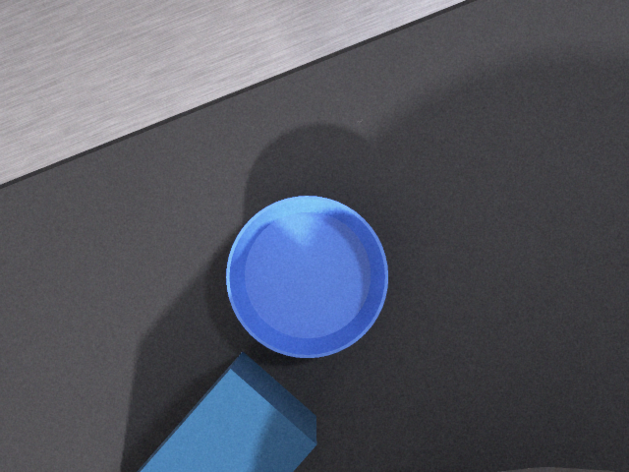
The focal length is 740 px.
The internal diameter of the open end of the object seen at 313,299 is 5 centimetres.
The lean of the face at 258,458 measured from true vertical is 90 degrees.
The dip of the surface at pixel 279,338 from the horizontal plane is 70 degrees.
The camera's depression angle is 89 degrees.
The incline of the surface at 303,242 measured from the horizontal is 0 degrees.
